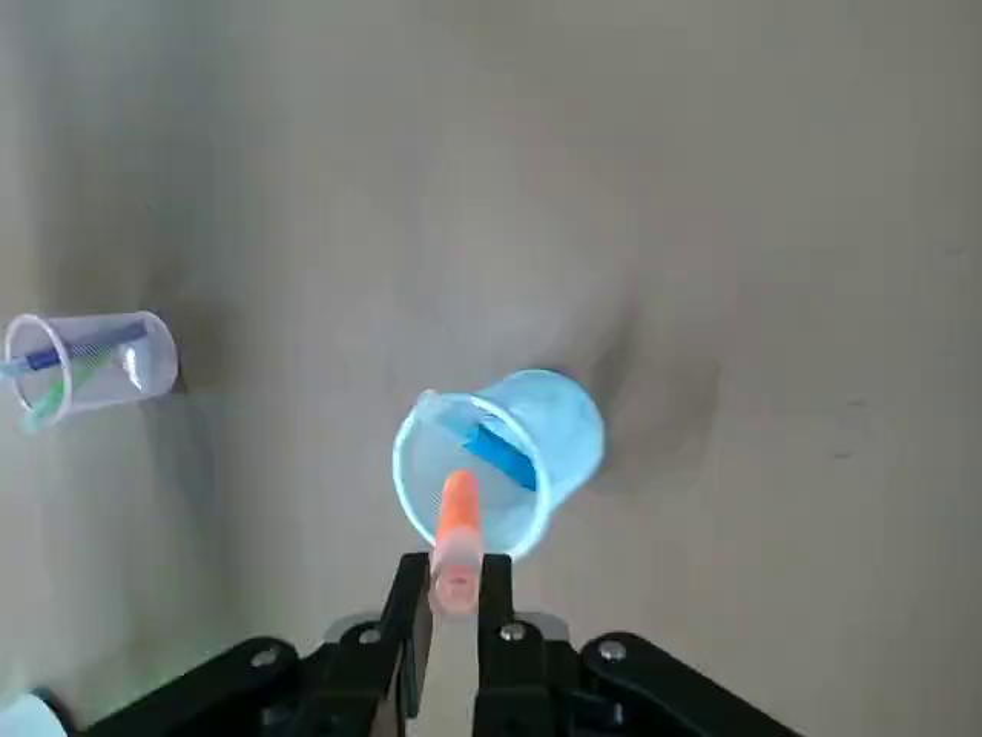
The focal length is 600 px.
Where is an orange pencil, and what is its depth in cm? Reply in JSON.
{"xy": [454, 532], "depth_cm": 16.8}
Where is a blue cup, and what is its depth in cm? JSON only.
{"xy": [530, 423], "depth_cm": 29.4}
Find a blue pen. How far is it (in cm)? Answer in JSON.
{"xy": [494, 449], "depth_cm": 32.1}
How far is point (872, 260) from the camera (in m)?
0.287
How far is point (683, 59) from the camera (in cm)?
30.9
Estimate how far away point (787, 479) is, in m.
0.321
